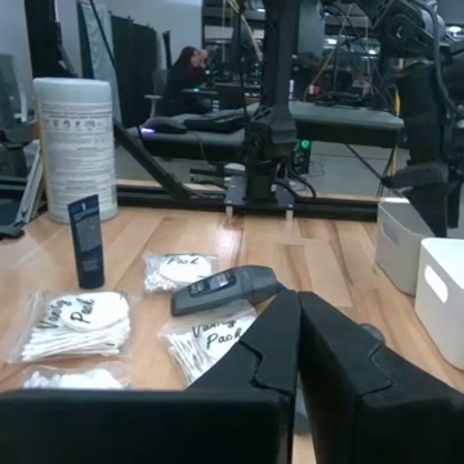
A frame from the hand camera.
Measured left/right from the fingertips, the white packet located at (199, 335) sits 0.07 metres to the left.
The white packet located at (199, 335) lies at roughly 0.37 metres from the camera.
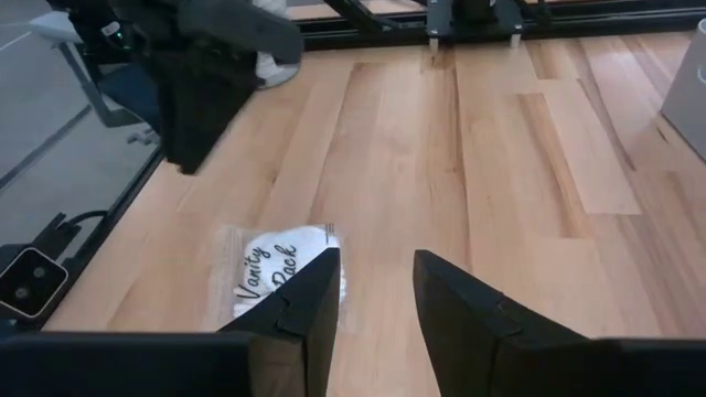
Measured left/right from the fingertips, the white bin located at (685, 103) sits 0.29 metres to the right.
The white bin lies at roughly 0.32 metres from the camera.
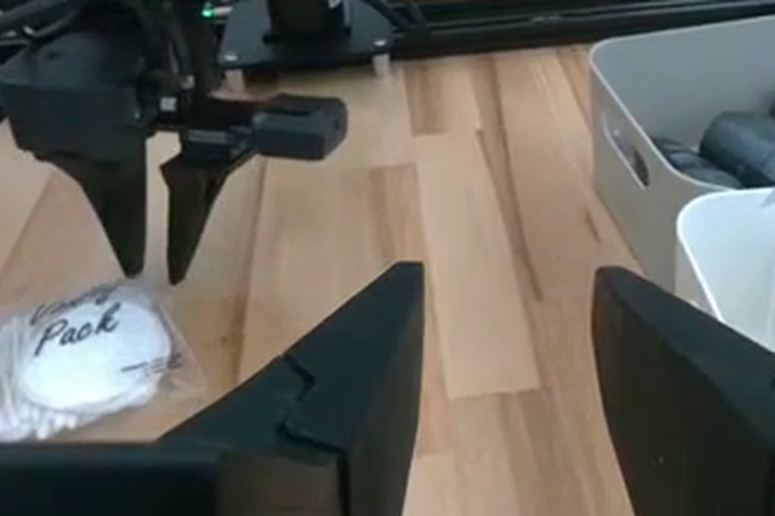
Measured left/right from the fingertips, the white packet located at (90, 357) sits 0.17 metres to the left.
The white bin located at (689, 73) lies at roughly 0.43 metres from the camera.
